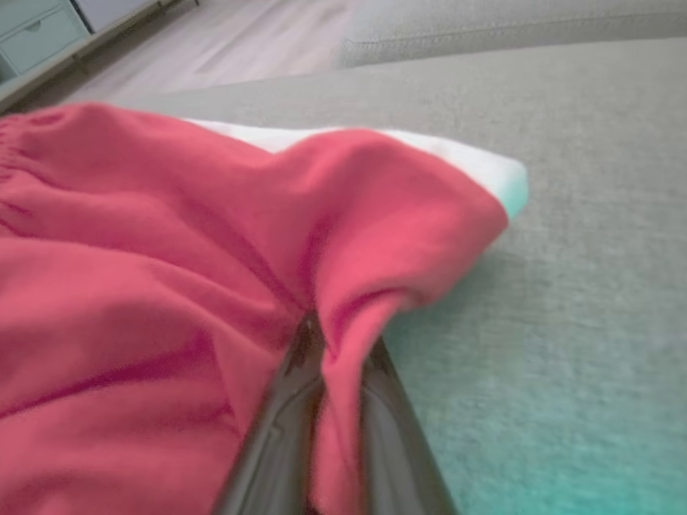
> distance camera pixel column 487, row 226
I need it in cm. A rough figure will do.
9 cm
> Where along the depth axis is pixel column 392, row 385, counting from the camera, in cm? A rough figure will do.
7 cm
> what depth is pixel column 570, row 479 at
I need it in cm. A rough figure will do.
7 cm
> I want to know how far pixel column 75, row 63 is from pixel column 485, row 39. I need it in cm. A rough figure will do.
245 cm
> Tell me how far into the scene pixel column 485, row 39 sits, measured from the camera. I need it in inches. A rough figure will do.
15 in
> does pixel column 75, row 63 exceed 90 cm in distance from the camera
yes
